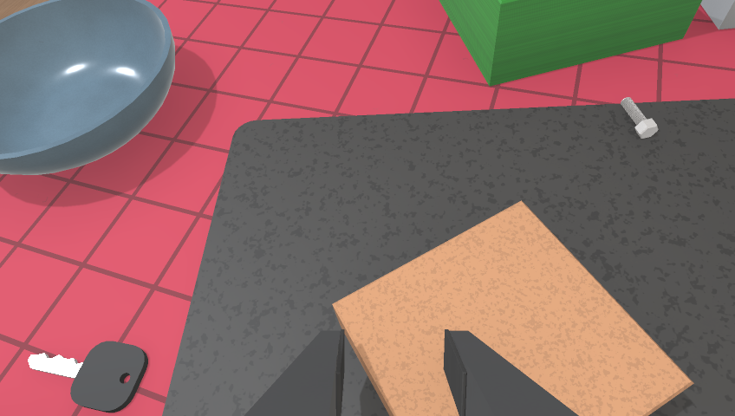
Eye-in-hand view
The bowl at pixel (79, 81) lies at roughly 29 centimetres from the camera.
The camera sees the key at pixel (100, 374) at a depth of 19 centimetres.
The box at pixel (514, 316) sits 16 centimetres from the camera.
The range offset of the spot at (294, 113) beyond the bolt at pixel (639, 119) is 3 centimetres.
